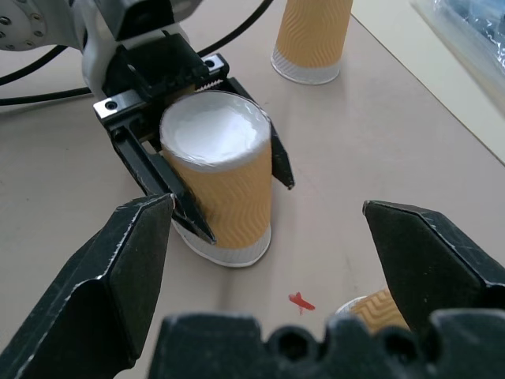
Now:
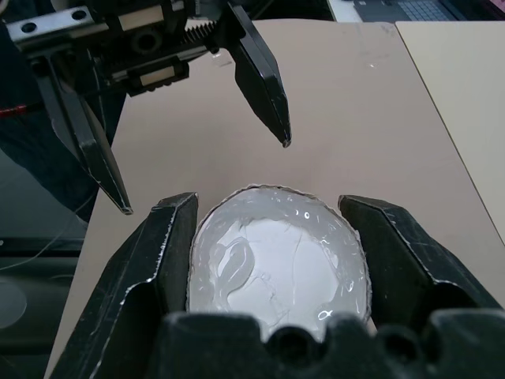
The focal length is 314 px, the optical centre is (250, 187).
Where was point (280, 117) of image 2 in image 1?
moved
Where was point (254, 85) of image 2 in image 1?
moved
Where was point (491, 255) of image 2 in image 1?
[397, 81]
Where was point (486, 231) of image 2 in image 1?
[388, 67]
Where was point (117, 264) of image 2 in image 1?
on the gripper
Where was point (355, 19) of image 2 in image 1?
out of view
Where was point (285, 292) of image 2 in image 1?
out of view
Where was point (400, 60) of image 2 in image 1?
out of view
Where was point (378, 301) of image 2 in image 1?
on the gripper
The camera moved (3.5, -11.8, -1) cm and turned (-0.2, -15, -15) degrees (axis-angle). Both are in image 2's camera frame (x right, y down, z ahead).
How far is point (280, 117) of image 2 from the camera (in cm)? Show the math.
In image 1: it moved, so can't triangulate
Depth ≈ 14.0 cm
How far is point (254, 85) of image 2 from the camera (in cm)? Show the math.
In image 1: it moved, so can't triangulate
Depth ≈ 14.5 cm
